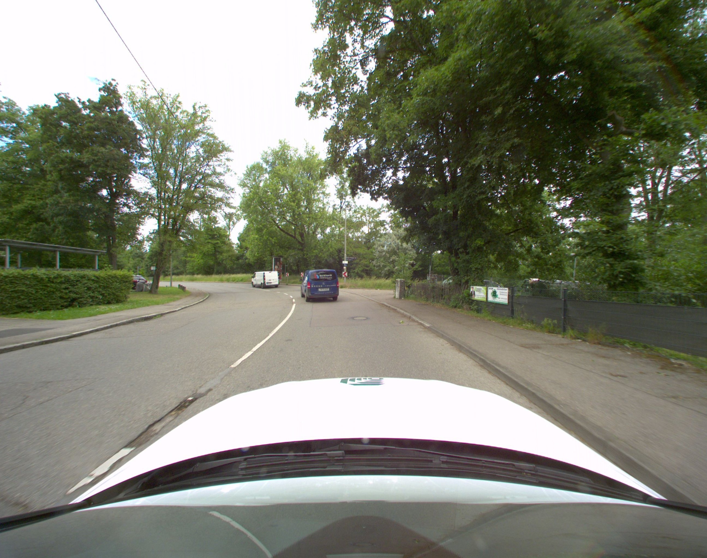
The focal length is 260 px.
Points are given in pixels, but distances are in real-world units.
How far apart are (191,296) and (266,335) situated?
750 inches

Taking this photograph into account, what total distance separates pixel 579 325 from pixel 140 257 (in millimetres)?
95810

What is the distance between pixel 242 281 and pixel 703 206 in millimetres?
50452

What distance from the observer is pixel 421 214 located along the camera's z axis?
11.8 metres

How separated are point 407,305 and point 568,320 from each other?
5832mm

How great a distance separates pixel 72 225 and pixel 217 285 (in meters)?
21.3

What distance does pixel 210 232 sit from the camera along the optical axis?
185ft

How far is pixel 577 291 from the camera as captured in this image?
1122 centimetres

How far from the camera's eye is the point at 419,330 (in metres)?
6.83

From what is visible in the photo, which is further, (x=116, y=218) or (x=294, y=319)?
(x=116, y=218)

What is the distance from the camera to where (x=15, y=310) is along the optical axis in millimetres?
10085

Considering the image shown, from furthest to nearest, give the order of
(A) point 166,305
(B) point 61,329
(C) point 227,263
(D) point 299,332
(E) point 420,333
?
(C) point 227,263 > (A) point 166,305 > (B) point 61,329 > (D) point 299,332 > (E) point 420,333

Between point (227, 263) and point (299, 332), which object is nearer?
point (299, 332)

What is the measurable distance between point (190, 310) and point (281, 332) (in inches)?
351

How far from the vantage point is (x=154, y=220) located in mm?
22191

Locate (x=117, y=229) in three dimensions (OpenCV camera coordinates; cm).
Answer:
(-2098, -417, 2299)

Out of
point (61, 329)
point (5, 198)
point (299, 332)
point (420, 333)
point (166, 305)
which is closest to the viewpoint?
point (420, 333)

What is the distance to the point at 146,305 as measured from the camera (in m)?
13.8

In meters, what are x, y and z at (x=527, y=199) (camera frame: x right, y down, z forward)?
(4.95, -2.26, 7.77)

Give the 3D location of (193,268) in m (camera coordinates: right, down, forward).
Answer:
(-36.23, -2.00, 58.24)

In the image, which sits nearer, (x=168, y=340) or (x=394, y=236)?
(x=168, y=340)

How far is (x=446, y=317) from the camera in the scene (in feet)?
27.3

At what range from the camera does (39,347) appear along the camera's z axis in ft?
20.2
